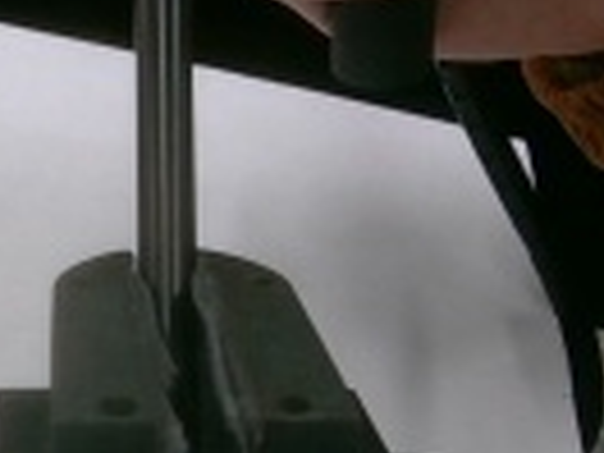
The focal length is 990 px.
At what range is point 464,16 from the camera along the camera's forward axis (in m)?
0.262

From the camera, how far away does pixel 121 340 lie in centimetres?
9.2

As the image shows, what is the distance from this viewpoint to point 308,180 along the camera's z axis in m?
0.426

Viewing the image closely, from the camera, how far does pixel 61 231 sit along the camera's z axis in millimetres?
340

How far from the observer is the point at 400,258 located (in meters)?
0.386

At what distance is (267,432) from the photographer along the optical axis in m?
0.079

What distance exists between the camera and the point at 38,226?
1.111 ft

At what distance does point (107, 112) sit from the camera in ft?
1.441

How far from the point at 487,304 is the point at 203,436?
0.951 ft

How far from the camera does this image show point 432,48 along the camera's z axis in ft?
0.853

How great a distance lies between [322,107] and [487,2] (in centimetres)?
24.6

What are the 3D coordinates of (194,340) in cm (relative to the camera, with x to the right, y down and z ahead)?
(-1.1, 1.2, 10.5)

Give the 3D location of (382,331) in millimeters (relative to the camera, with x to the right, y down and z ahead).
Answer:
(24, 35, 338)

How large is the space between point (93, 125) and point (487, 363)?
191 millimetres

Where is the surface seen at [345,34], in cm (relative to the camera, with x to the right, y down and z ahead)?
(0.9, -4.6, 24.8)
